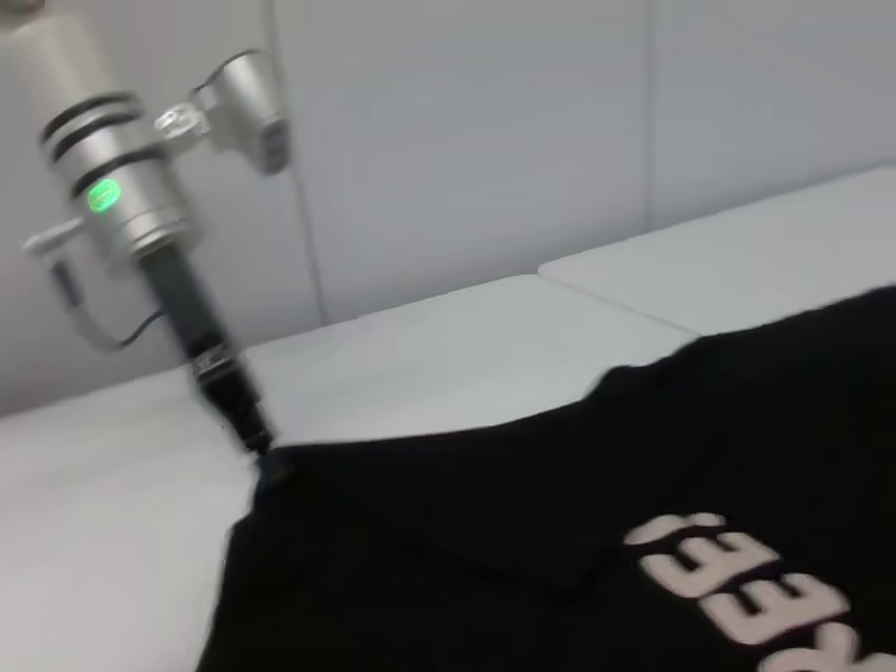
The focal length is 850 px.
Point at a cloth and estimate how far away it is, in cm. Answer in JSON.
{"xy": [689, 518], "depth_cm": 42.7}
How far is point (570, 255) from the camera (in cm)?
92.2
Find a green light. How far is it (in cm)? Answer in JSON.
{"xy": [104, 195], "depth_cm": 47.7}
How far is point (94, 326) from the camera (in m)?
0.775
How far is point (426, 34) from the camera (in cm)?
81.9
